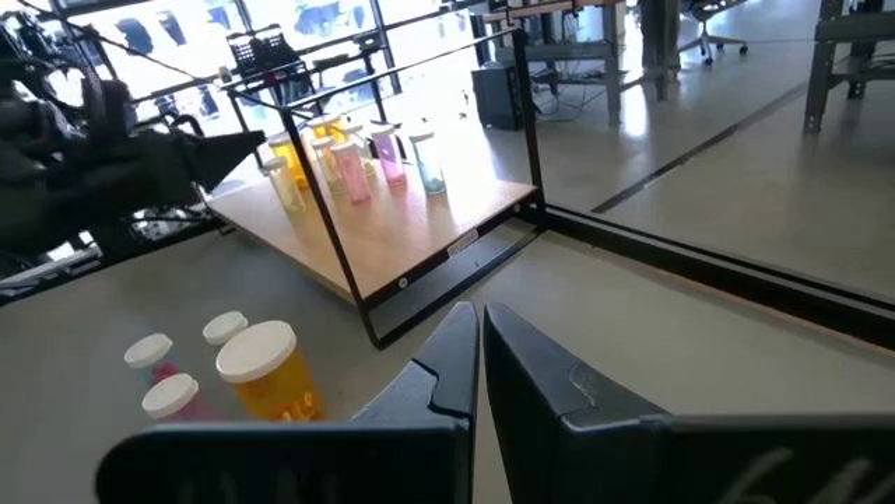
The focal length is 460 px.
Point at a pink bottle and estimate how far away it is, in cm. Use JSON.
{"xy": [346, 151], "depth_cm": 46.8}
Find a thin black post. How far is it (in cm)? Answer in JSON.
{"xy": [299, 149], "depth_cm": 26.9}
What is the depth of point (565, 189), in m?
2.370
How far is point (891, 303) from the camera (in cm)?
25.2
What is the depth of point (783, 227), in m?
1.666
